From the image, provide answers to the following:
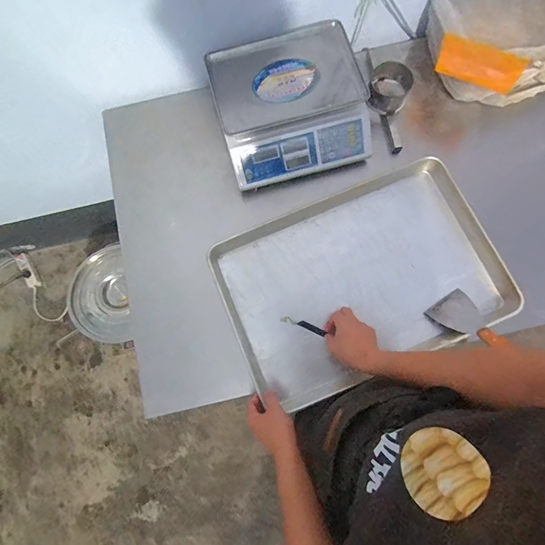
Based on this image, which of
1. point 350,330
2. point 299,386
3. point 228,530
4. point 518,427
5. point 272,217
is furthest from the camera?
point 228,530

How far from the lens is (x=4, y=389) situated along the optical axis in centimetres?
150.0

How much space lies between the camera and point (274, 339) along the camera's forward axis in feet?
2.38

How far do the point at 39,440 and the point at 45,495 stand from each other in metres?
0.24

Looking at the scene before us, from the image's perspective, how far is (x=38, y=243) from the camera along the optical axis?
62.77 inches

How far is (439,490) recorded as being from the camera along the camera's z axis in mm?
296

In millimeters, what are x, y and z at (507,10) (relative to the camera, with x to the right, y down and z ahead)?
(575, -641, 756)

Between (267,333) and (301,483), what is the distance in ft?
1.04

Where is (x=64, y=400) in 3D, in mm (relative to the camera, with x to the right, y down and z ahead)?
(-993, 612, 1472)

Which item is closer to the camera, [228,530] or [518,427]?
[518,427]

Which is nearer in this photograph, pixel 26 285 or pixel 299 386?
pixel 299 386

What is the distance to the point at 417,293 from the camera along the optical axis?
0.71 metres

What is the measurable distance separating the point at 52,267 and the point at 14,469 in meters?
0.97

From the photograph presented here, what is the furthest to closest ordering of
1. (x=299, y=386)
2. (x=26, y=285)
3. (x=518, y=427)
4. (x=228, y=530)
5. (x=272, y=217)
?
(x=26, y=285) → (x=228, y=530) → (x=272, y=217) → (x=299, y=386) → (x=518, y=427)

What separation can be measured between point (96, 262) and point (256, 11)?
912 millimetres

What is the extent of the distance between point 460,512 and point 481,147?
91.0 cm

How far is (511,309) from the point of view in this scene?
2.211 feet

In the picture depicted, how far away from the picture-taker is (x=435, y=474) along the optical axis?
306 mm

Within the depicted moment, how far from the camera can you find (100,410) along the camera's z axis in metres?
1.47

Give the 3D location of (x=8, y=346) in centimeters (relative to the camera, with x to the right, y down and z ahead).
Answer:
(-129.7, 36.5, 151.6)

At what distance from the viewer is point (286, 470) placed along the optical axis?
1.588 ft

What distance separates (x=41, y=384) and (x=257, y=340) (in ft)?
4.47
